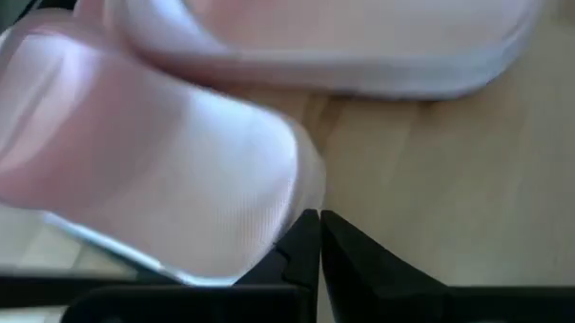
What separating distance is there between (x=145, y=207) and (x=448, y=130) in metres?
0.142

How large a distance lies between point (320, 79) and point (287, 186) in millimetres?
60

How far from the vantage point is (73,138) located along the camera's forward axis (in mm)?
155

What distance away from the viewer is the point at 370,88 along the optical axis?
0.146 meters

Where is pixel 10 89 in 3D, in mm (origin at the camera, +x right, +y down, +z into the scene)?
(-138, -36, 154)

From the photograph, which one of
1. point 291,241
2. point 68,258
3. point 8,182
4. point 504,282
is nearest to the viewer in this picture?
point 291,241

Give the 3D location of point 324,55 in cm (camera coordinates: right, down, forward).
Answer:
(1.7, -4.8, 14.0)

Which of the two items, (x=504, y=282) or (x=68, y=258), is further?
(x=68, y=258)

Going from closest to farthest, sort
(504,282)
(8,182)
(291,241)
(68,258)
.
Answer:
(291,241) < (504,282) < (8,182) < (68,258)

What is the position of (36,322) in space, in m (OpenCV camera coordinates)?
(-0.134, 0.086, 0.163)

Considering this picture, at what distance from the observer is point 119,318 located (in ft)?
0.116

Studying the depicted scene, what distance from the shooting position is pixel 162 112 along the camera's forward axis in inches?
6.08

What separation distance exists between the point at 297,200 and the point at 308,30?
0.082 metres

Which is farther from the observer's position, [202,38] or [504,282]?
[202,38]

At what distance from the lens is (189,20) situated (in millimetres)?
150

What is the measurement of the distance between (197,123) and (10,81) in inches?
3.87

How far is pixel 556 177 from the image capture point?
0.122m

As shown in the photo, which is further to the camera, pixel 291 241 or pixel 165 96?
pixel 165 96

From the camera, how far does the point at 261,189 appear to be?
0.412 feet

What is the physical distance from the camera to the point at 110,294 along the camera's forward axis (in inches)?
1.36

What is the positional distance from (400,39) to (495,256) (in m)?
0.096

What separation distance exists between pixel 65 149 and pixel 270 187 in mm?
108

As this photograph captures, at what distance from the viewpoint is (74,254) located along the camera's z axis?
17.3 centimetres
